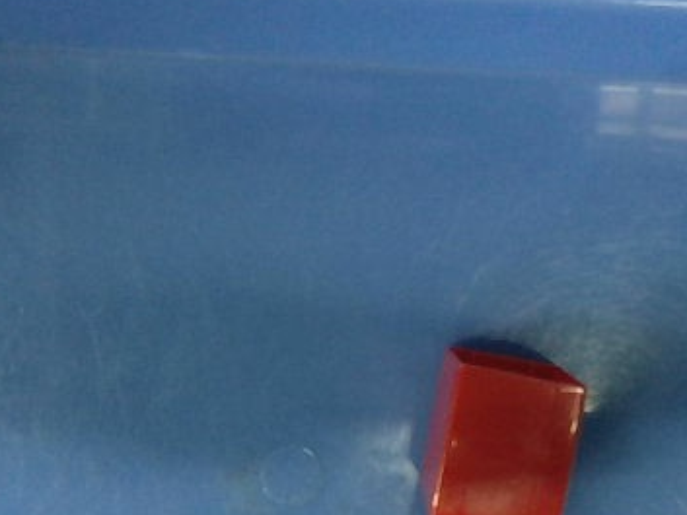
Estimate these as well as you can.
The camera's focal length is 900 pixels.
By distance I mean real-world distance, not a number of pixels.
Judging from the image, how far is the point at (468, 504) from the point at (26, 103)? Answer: 14.9 centimetres
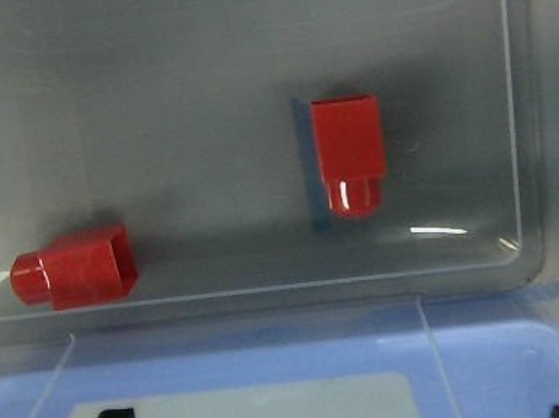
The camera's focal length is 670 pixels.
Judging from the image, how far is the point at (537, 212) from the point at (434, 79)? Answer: 8.9 centimetres
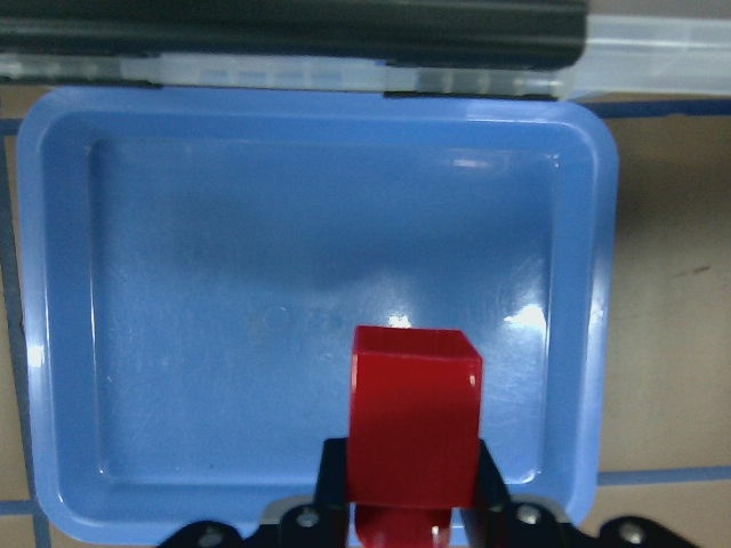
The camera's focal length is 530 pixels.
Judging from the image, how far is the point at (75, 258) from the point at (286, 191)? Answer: 12.9 centimetres
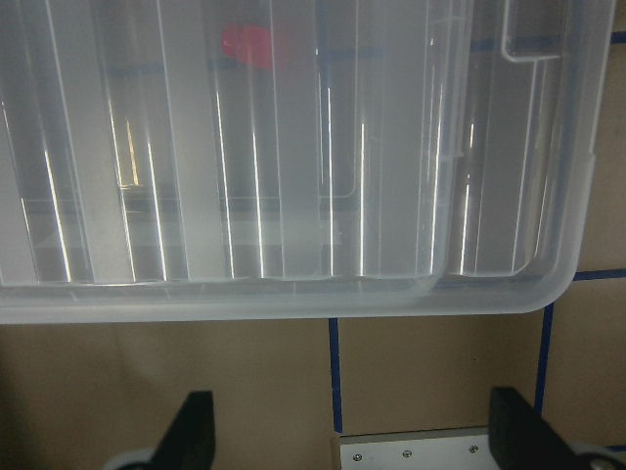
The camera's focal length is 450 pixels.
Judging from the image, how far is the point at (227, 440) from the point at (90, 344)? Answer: 19.4 centimetres
